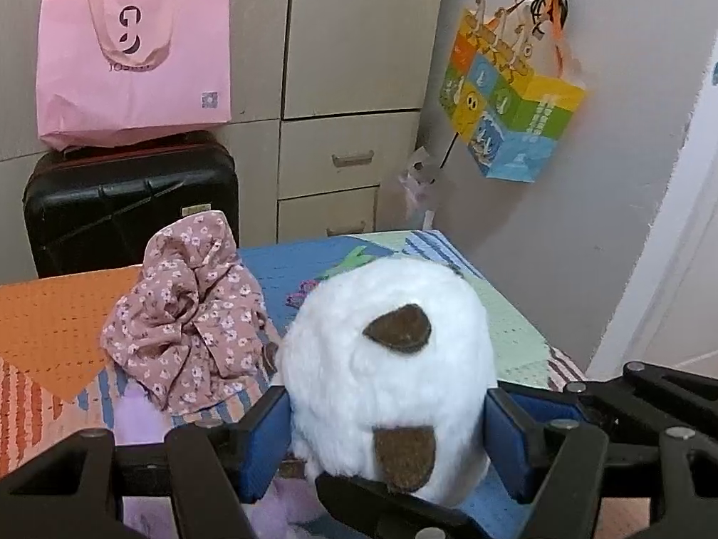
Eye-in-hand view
| patchwork cover (x, y) | [41, 335] |
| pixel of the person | No person in this image |
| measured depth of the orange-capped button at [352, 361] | No orange-capped button in view |
| white plush toy visible | Yes |
